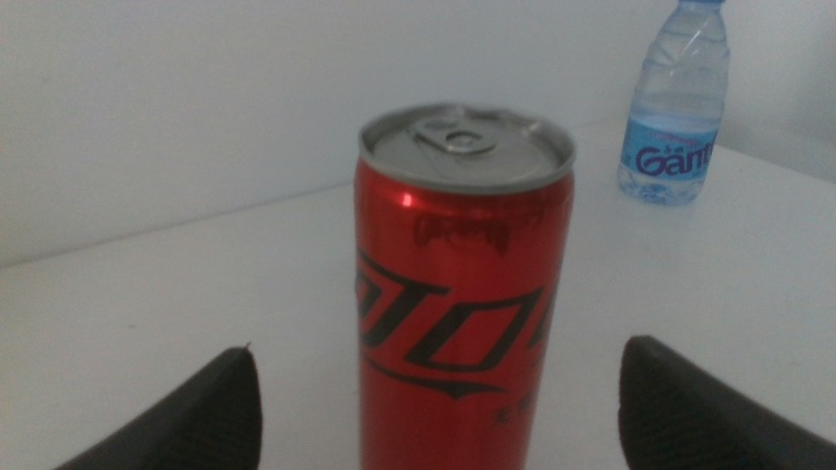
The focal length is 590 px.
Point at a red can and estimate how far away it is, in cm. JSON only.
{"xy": [457, 300], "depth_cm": 16.3}
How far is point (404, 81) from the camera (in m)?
0.475
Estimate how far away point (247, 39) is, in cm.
39.1
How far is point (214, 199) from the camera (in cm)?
42.7
